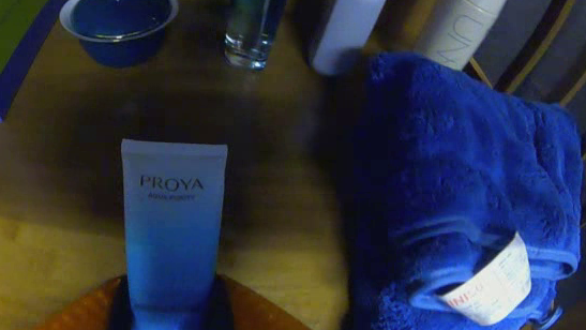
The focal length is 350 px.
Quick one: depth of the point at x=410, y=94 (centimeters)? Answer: 15.1cm.
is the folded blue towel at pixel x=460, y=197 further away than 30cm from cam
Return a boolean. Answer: False
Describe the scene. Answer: Several items sit on a wooden table in dim light, seen from above. A blue and white PROYA tube is near the orange and black gripper, and a fluffy blue towel with a white label lies to the right. Along the far side are a blue bowl-like container, a clear glass and two pale bottles or containers.
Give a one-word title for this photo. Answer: Toiletries
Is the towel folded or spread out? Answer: The towel is folded.
